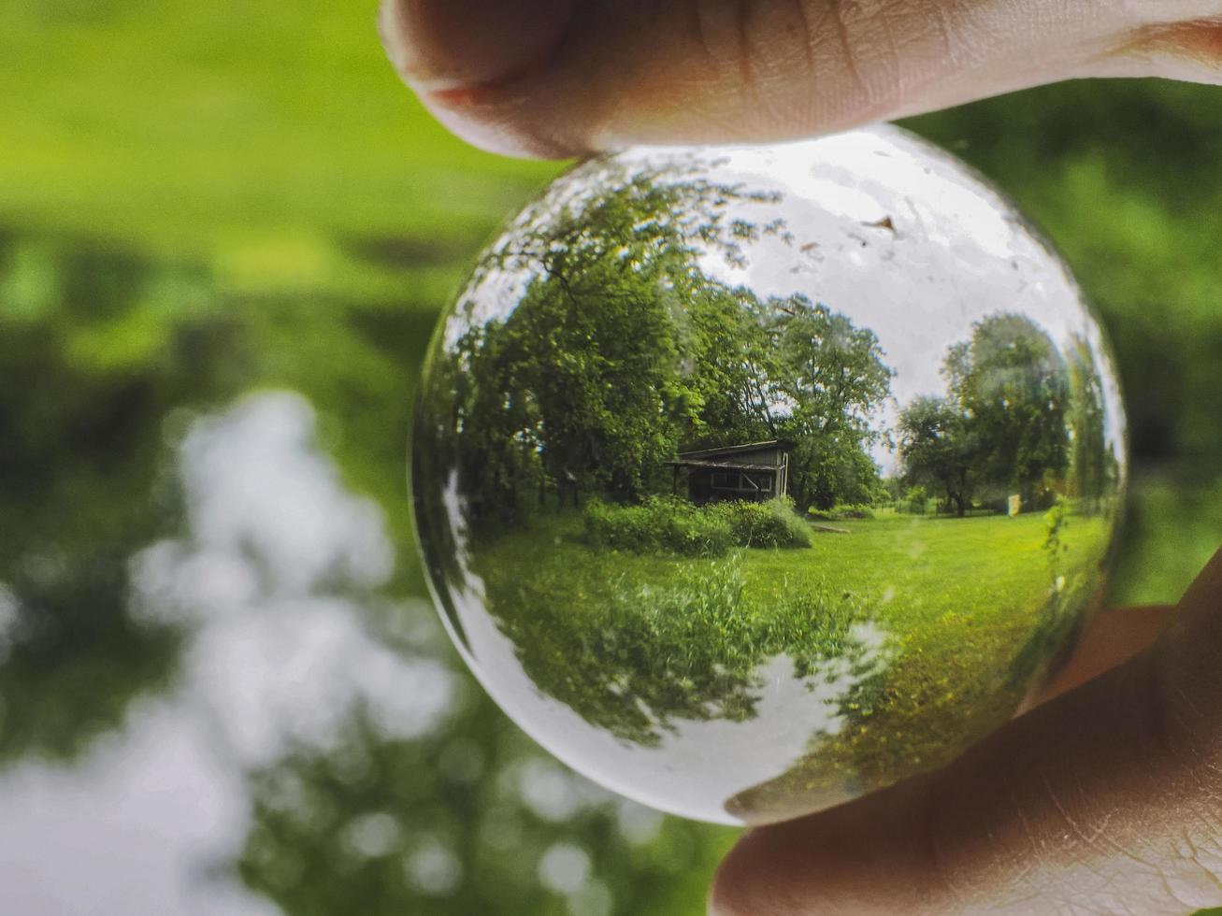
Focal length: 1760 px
To grasp the crystal sphere, the gripper must open about 2.3 inches.
From the lens, the crystal sphere is about 5.4 inches away.
